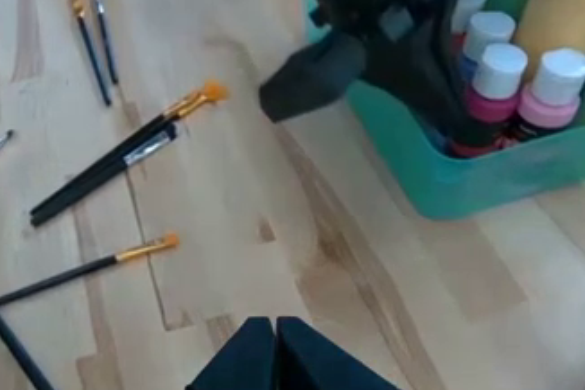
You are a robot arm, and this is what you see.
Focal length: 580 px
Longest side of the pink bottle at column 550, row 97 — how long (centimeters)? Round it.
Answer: 5 cm
